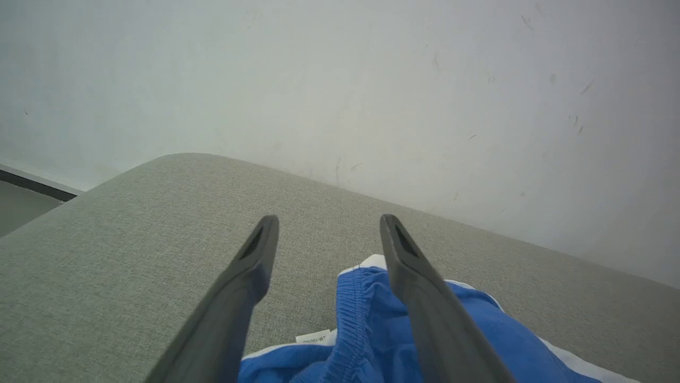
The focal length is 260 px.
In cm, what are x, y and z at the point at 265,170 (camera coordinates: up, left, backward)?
(2.4, 12.4, -44.7)

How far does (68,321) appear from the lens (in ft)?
0.571

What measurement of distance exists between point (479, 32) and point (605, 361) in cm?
46.4

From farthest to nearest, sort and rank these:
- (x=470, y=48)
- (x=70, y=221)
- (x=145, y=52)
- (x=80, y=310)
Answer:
(x=145, y=52) → (x=470, y=48) → (x=70, y=221) → (x=80, y=310)

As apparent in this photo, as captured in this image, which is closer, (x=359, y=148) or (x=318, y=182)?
(x=318, y=182)

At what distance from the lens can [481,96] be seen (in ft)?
1.536

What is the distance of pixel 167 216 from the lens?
285 mm

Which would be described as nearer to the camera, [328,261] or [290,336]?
[290,336]

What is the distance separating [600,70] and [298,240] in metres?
0.562

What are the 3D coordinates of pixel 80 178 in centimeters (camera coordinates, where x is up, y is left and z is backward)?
(1.8, 75.7, -73.5)

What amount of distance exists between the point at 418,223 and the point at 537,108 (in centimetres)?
31.9

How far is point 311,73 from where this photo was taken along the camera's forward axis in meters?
0.499

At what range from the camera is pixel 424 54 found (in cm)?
45.3

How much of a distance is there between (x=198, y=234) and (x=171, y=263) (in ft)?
0.134

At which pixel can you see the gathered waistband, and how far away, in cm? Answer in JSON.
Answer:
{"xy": [353, 314], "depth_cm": 15.7}

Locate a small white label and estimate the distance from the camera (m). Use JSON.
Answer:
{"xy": [314, 336], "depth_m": 0.196}

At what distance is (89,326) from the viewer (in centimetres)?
17.4

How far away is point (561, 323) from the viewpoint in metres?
0.261

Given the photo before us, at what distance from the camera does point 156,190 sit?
32.7 cm
